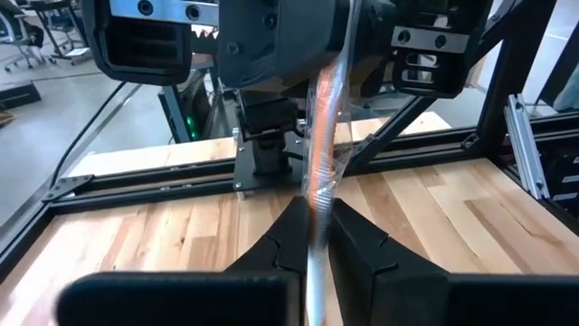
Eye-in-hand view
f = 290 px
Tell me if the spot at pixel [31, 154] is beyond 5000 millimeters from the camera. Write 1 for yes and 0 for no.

0

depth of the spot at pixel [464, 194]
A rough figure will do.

430 millimeters, roughly.

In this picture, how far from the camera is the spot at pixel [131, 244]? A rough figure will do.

Maybe 411 millimeters.

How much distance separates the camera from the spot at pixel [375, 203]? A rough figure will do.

The spot at pixel [375, 203] sits about 434 millimeters away.

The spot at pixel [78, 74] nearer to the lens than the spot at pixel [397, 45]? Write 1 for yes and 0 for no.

0

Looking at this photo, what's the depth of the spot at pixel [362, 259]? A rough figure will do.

65 millimeters or so.

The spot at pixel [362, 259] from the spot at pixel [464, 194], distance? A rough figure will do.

Somewhere around 438 millimeters.

